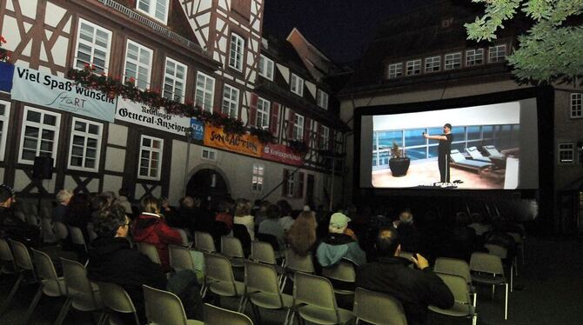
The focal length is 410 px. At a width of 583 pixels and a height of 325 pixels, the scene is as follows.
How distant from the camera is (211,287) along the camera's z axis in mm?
3836

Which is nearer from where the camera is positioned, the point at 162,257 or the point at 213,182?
the point at 162,257

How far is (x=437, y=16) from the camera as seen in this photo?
21.6 m

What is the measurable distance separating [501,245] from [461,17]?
17614mm

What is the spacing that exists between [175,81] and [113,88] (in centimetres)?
248

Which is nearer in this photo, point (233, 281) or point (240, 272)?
point (233, 281)

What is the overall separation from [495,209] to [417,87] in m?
7.74

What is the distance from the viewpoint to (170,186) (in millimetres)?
12258

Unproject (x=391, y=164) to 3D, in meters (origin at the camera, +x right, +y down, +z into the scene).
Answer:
(3.75, 0.08, 15.52)

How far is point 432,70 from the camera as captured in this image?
20.7 m

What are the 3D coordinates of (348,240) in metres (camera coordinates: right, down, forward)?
(0.54, 0.74, 3.89)

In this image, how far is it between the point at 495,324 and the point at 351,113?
18.8 meters

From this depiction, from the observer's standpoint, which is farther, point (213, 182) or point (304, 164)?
point (304, 164)

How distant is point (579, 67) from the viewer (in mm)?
4832

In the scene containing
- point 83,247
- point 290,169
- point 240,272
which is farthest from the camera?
point 290,169

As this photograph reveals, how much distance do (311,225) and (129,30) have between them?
30.6 ft

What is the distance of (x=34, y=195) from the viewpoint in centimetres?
912

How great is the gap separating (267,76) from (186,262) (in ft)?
46.5

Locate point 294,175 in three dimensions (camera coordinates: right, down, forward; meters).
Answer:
(0.13, 0.59, 18.19)

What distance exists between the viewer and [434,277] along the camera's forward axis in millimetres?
2715

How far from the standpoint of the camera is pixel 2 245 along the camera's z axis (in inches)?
156

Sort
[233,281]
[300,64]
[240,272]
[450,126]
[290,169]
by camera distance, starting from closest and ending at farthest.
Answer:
[233,281] → [240,272] → [450,126] → [290,169] → [300,64]

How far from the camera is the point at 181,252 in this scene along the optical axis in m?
3.86
